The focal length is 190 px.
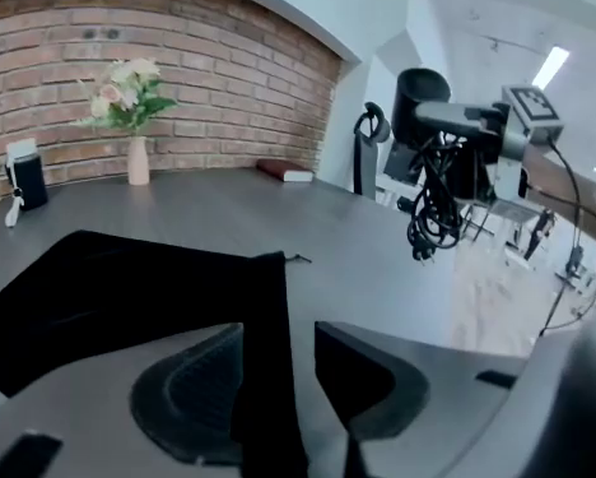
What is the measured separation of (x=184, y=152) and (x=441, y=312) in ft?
2.670

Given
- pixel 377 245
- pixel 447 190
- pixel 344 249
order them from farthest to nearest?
pixel 377 245
pixel 344 249
pixel 447 190

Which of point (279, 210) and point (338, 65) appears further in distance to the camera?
point (338, 65)

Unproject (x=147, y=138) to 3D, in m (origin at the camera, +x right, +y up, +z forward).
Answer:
(-0.481, 0.323, 0.458)

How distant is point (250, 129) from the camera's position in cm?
71.7

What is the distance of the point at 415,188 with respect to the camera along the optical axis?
1584 mm

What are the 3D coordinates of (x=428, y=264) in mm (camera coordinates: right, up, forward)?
(274, -56, 369)

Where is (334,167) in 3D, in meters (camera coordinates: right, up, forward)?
(0.221, 0.422, 1.094)

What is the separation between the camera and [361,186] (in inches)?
30.22

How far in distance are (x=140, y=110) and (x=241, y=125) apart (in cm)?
44.2

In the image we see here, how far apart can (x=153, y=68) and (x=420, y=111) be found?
0.513 m

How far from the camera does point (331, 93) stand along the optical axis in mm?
935

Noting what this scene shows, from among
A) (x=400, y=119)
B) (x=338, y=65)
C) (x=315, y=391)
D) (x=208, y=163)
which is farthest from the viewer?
(x=338, y=65)

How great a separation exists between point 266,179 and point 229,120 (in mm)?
281

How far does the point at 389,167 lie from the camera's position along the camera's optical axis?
1.704 metres

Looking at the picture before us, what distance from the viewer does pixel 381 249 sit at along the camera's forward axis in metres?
0.383

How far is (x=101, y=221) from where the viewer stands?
0.801 ft

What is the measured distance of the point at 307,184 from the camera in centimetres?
73.5

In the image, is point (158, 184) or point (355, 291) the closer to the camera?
point (355, 291)

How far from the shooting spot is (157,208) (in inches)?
13.03

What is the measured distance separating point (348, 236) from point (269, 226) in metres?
0.167

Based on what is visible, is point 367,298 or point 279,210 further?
point 279,210

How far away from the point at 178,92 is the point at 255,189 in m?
0.429
